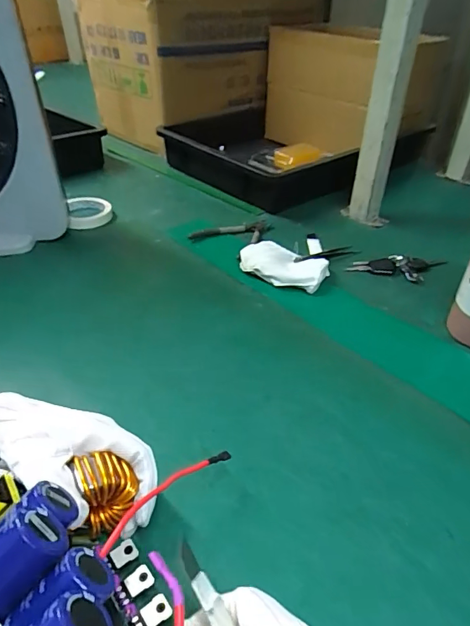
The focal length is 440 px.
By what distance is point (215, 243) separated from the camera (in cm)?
75.0

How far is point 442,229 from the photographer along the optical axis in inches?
31.66

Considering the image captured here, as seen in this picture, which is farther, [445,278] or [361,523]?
[445,278]

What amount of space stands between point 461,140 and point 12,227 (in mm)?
873

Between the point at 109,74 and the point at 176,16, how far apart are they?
198 mm

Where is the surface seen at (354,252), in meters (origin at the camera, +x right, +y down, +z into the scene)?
(0.196, -0.096, 0.724)

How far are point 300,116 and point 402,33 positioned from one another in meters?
0.485

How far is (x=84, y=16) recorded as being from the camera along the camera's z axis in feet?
3.470

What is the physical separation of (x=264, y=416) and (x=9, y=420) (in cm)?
22.7

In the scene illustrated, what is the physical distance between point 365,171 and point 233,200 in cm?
25.0

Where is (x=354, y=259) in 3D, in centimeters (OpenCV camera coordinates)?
(19.3, -8.3, 70.8)

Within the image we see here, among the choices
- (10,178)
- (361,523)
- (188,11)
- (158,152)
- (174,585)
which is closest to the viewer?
(174,585)

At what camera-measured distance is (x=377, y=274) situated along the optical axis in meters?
0.667

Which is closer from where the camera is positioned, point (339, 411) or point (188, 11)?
point (339, 411)

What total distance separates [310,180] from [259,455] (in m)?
0.629

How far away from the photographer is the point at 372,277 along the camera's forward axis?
663 millimetres

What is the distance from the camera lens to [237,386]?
469 millimetres

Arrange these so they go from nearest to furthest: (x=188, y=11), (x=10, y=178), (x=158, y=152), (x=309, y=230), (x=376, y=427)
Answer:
(x=376, y=427) → (x=10, y=178) → (x=309, y=230) → (x=188, y=11) → (x=158, y=152)

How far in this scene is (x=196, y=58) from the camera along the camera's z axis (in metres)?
0.955

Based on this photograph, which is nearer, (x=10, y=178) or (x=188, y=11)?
(x=10, y=178)

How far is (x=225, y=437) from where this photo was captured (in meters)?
0.414

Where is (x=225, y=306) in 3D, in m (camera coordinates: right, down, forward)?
(-0.011, -0.007, 0.588)

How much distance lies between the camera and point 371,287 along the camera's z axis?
0.636 meters
